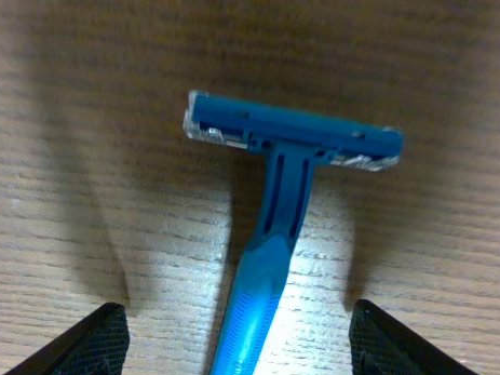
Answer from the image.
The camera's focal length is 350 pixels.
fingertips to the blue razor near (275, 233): 1.5 inches
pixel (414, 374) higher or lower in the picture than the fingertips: lower
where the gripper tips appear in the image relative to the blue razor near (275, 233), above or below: below
